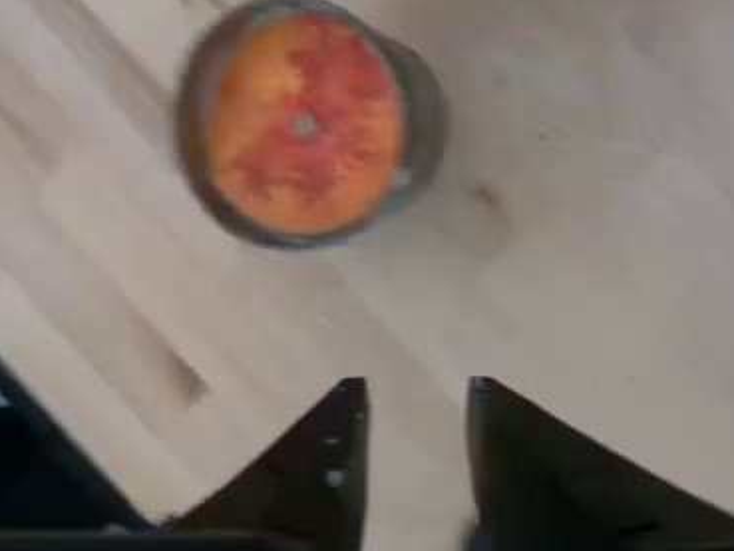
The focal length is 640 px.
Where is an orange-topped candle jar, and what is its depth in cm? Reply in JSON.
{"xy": [311, 148], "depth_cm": 20.6}
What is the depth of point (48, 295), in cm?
34.5
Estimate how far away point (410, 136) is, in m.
0.202
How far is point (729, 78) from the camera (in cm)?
23.4
